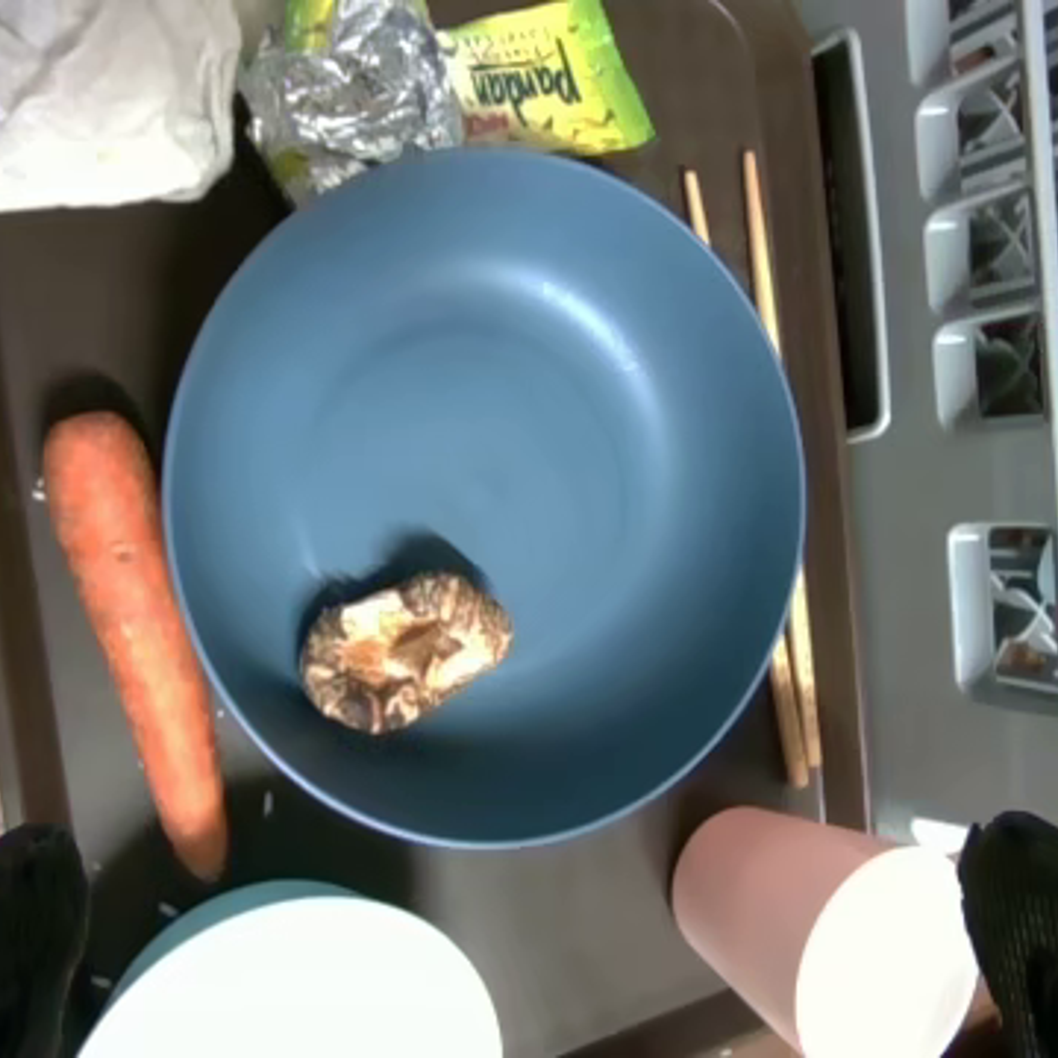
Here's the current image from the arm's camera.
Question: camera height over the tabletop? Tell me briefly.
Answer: The camera is 29.7 cm above the tabletop.

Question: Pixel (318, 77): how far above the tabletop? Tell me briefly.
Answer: Relative to the tabletop, the height of pixel (318, 77) is 1.7 cm.

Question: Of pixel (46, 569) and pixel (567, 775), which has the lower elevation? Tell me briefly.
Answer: The one that's lower is pixel (46, 569).

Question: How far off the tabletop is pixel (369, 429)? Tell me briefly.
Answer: Measured up from the tabletop, pixel (369, 429) is at 0.0 cm.

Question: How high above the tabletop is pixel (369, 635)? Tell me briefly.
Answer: Relative to the tabletop, the height of pixel (369, 635) is 2.2 cm.

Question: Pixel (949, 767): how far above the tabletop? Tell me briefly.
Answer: Measured up from the tabletop, pixel (949, 767) is at 5.0 cm.

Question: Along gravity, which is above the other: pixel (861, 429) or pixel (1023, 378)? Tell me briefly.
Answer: Of pixel (861, 429) and pixel (1023, 378), pixel (1023, 378) is higher.

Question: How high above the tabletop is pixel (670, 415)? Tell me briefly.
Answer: Measured up from the tabletop, pixel (670, 415) is at 1.5 cm.

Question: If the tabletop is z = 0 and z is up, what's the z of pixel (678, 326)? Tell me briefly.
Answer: Measured up from the tabletop, pixel (678, 326) is at 3.0 cm.

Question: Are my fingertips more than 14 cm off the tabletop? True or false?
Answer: True

